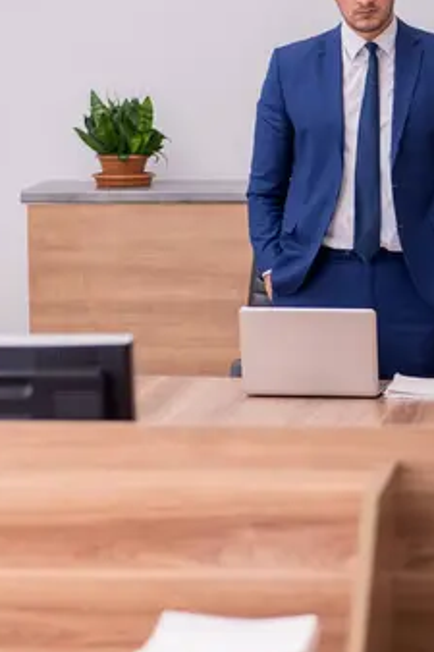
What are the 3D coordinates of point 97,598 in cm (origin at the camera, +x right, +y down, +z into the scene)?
(-16, 37, 408)

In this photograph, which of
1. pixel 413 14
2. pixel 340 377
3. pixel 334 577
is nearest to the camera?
pixel 334 577

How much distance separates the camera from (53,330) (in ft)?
33.5

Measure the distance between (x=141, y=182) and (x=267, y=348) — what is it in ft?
13.9

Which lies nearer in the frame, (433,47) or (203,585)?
(203,585)

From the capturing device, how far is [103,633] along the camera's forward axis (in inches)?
160

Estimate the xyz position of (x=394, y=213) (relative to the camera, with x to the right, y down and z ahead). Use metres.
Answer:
(0.44, -0.28, 7.55)

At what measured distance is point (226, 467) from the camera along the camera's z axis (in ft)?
13.7

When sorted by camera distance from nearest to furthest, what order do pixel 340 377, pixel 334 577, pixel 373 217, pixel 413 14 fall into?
pixel 334 577 < pixel 340 377 < pixel 373 217 < pixel 413 14

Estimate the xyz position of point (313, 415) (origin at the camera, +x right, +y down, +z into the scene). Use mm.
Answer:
(190, 177, 5976)

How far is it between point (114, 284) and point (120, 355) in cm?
527

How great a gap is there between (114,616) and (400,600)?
38 centimetres

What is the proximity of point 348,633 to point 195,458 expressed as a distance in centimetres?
40

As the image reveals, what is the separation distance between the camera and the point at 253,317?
6.12 meters

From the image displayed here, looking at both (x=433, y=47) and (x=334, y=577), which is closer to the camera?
(x=334, y=577)

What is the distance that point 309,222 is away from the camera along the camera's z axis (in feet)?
24.9

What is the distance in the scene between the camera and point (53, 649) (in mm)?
4058

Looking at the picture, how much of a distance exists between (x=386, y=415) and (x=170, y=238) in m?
4.15

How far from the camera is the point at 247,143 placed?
1106cm

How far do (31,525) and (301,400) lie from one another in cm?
211

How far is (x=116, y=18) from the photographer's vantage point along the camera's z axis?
11.1 m

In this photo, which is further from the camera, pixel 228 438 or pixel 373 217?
pixel 373 217

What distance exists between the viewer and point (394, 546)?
4.01 metres
